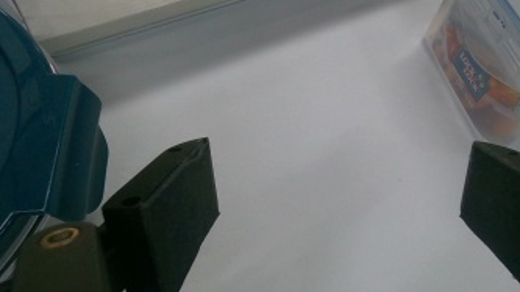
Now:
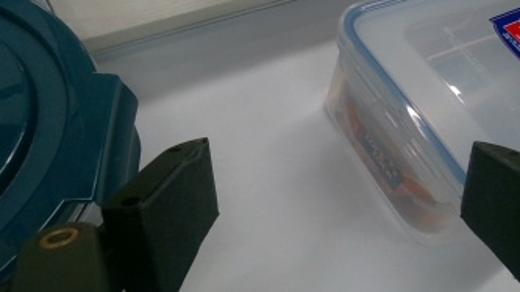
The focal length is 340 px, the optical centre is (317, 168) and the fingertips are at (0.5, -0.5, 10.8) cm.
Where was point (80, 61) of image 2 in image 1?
[35, 63]
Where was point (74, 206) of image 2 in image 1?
[26, 218]
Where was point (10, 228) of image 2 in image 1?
out of view
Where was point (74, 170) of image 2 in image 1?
[25, 180]
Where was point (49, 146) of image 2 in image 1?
out of view
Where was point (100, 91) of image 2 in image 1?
[56, 93]
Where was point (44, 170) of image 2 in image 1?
out of view
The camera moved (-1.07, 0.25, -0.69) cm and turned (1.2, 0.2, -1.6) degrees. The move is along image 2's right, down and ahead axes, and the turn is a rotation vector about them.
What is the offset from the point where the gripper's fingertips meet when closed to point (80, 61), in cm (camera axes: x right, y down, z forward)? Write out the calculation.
In image 1: (35, 63)
Lens distortion: small
With the camera's turn undone = (35, 63) rotated by (-1.2, -0.2, 1.6) degrees = (38, 63)
Parallax in x = 38 - 80 = -42 px
Pixels from centre = 38 - 317 = -279 px
Depth = (focal length · move right - pixels from centre · move ahead) / parallax = (340 · (-1.07) - (-279) · (-0.69)) / (-42) = (-363.8 - 192.51) / (-42) = -556.31 / (-42) = 13.2 cm
Right of the camera = (x - centre x) · depth / focal length = (80 - 317) · 13.2 / 340 = -9.2 cm
Down from the camera = (y - centre y) · depth / focal length = (61 - 168) · 13.2 / 340 = -4.2 cm
Offset = (right, down, depth) - fingertips = (-9.2, -4.2, 13.2) - (0.5, -0.5, 10.8) = (-9.7, -3.7, 2.4) cm
Between the fingers? no
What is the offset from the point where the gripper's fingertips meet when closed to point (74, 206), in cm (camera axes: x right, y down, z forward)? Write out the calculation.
In image 1: (26, 218)
Lens distortion: small
With the camera's turn undone = (26, 218) rotated by (-1.2, -0.2, 1.6) degrees = (22, 217)
Parallax in x = 22 - 74 = -52 px
Pixels from centre = 22 - 317 = -295 px
Depth = (focal length · move right - pixels from centre · move ahead) / parallax = (340 · (-1.07) - (-295) · (-0.69)) / (-52) = (-363.8 - 203.55) / (-52) = -567.35 / (-52) = 10.9 cm
Right of the camera = (x - centre x) · depth / focal length = (74 - 317) · 10.9 / 340 = -7.8 cm
Down from the camera = (y - centre y) · depth / focal length = (206 - 168) · 10.9 / 340 = 1.2 cm
Offset = (right, down, depth) - fingertips = (-7.8, 1.2, 10.9) - (0.5, -0.5, 10.8) = (-8.3, 1.7, 0.1) cm
Between the fingers? no
